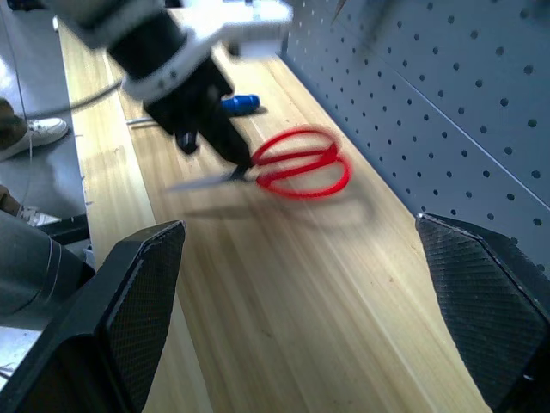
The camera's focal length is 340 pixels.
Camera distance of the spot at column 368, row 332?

About 253 mm.

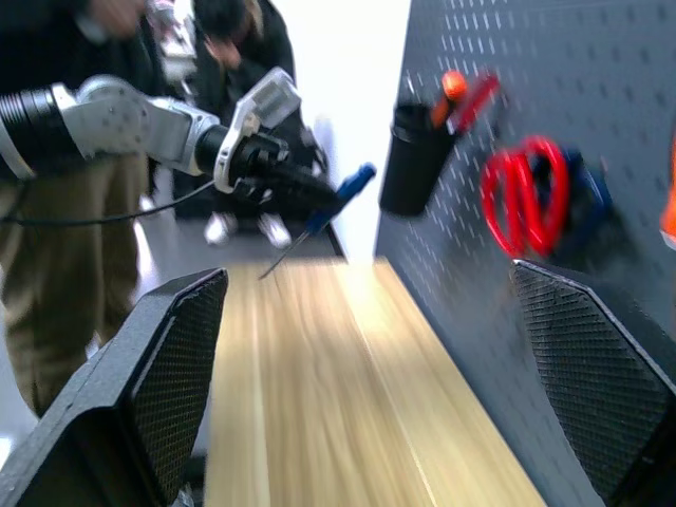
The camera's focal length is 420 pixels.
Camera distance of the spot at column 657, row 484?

About 64 mm.

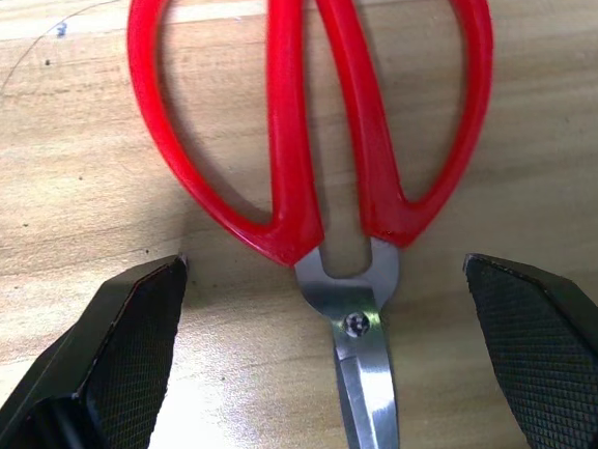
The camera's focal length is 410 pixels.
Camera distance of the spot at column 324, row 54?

About 112 mm.

